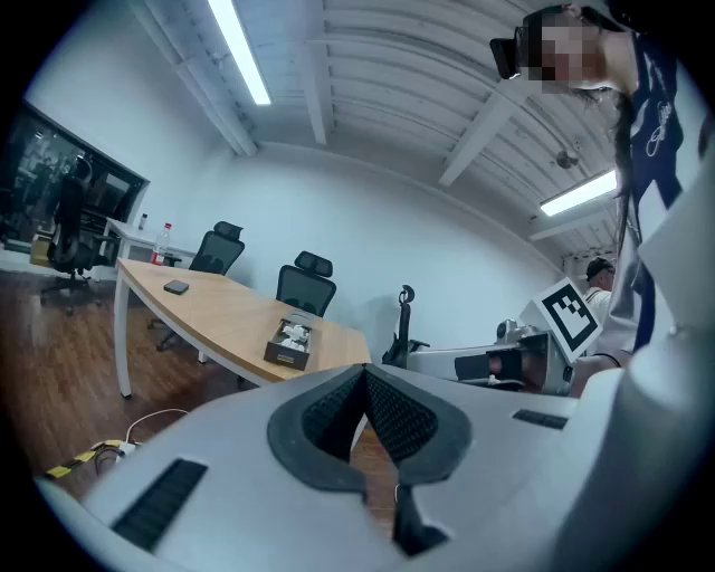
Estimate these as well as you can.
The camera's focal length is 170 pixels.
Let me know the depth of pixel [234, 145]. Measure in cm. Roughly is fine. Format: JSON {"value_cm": 170}
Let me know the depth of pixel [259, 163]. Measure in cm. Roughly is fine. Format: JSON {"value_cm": 194}
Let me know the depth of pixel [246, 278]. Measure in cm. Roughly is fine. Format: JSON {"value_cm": 186}
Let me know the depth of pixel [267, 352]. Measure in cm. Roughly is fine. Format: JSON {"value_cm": 38}
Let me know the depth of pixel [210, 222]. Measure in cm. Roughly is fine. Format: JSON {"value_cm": 185}
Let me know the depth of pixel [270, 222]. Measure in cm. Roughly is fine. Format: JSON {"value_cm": 191}
